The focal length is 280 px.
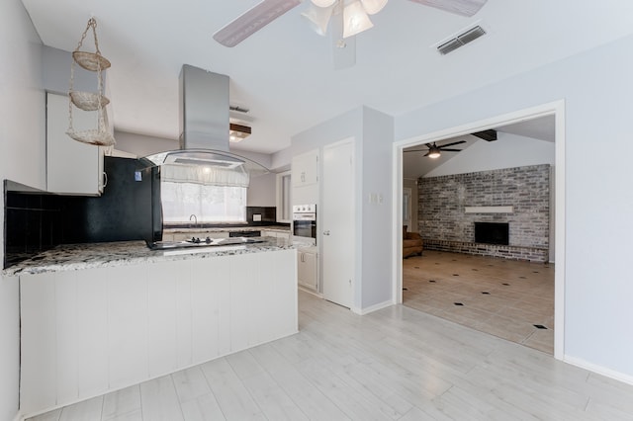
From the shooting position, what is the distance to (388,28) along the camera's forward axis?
1951mm

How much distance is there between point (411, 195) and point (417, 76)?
290 inches

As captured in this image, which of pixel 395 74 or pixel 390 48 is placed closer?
pixel 390 48

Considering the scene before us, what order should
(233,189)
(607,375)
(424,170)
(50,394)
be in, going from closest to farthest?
(50,394) → (607,375) → (233,189) → (424,170)

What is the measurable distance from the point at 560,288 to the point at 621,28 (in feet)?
6.49

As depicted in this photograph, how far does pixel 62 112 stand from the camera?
2236 mm

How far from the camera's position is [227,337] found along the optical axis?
7.96 ft

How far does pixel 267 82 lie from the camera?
2811 millimetres

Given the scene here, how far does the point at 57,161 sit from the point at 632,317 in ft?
15.0

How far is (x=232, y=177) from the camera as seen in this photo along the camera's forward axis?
18.4 feet

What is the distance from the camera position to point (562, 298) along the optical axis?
7.59ft

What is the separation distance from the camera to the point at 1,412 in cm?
145

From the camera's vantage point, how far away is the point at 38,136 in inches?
79.7

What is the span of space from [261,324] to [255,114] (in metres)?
2.67

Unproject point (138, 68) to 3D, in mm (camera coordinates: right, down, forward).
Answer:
(-1626, -1300, 2521)

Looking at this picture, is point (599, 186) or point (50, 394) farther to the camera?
point (599, 186)

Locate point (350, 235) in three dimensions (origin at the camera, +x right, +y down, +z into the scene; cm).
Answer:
(44, 32, 353)

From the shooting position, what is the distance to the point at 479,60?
237cm

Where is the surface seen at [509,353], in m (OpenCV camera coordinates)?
(1.73, 1.28, 2.46)

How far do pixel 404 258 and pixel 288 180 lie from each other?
3680 mm

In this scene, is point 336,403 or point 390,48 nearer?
point 336,403

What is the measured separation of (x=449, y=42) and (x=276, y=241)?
93.5 inches

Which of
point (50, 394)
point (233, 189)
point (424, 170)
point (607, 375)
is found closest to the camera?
point (50, 394)
